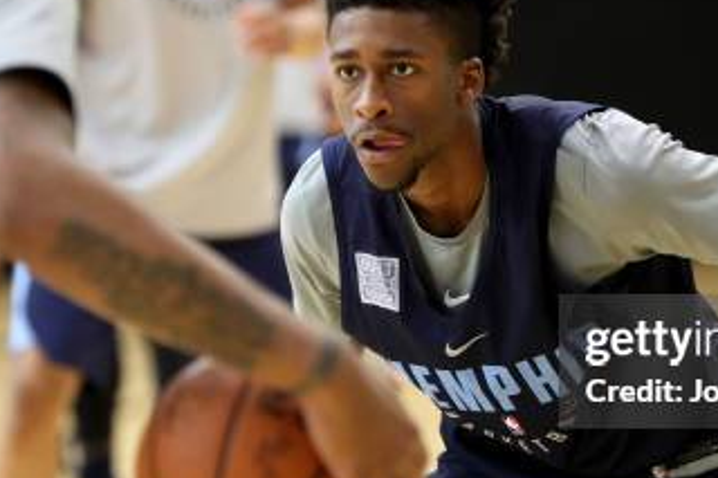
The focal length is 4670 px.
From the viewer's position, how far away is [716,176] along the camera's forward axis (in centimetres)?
660

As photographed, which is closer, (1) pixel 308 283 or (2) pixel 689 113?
(1) pixel 308 283

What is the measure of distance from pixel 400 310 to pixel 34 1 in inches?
90.7

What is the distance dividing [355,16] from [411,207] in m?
0.33

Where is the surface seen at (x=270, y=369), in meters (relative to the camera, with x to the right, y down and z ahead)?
(-0.09, 0.13, 4.54)

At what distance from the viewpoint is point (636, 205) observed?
6.60 metres

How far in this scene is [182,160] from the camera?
11586 mm

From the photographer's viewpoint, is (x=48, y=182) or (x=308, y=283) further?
(x=308, y=283)

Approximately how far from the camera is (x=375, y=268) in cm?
691

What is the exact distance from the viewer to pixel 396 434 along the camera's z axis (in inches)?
183

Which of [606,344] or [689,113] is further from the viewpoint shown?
[689,113]

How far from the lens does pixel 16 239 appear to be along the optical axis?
170 inches

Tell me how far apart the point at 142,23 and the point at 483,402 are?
475 cm

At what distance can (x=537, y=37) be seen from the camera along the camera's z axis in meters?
27.1

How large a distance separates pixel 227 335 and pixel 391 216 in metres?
2.43

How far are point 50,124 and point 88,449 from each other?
9.00 m

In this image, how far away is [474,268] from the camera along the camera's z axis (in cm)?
683

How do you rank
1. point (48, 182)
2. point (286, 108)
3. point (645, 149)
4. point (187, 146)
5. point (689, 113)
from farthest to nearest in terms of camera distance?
point (689, 113) > point (286, 108) > point (187, 146) > point (645, 149) > point (48, 182)

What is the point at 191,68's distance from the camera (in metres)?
11.7

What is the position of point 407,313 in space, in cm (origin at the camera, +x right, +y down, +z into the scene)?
(7, 11, 687)

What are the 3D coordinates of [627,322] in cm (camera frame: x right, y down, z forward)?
(40, 12, 694)

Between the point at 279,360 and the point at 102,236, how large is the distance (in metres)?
0.25

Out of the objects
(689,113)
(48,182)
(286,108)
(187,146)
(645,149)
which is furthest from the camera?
(689,113)
